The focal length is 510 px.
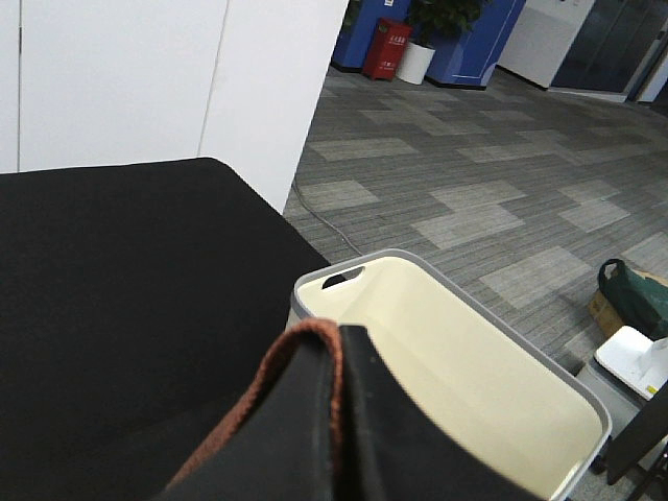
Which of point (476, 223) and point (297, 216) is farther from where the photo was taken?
point (476, 223)

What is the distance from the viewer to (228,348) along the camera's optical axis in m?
0.789

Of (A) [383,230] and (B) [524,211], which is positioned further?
(B) [524,211]

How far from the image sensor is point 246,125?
136.5cm

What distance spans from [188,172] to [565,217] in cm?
309.3

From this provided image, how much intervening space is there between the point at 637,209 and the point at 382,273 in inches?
163.25

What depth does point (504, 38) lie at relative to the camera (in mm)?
5973

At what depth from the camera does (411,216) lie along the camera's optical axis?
2.950 meters

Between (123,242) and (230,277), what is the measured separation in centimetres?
19.7

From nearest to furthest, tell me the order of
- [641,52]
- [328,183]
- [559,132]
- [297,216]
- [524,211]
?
[297,216] → [328,183] → [524,211] → [559,132] → [641,52]

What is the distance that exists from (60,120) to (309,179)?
198.6cm

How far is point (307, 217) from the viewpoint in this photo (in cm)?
260.1

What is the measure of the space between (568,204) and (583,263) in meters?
0.885

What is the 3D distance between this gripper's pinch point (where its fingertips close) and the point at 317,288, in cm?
55.4

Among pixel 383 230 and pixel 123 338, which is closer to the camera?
pixel 123 338

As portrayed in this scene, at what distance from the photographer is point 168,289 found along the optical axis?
855 mm

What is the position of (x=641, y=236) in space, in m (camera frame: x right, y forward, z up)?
(2.202, 3.706, -0.064)

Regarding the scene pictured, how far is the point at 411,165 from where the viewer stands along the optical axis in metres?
3.606

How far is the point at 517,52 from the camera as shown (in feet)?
23.009

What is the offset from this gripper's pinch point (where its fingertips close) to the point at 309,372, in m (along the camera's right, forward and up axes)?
(-0.004, -0.028, 0.006)

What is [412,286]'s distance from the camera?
786 millimetres

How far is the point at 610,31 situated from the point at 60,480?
7.759 metres

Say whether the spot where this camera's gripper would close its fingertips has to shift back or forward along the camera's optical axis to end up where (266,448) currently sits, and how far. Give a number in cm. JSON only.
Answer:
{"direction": "back", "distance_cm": 5.0}

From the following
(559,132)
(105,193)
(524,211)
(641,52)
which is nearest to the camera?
(105,193)

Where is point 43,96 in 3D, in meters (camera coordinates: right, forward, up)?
(-0.540, 0.972, 0.245)

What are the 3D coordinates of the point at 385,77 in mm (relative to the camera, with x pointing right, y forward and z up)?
(555, 5356, 1553)

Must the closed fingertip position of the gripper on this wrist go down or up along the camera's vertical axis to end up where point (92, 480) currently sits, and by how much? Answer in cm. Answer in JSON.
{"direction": "down", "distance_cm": 24.7}
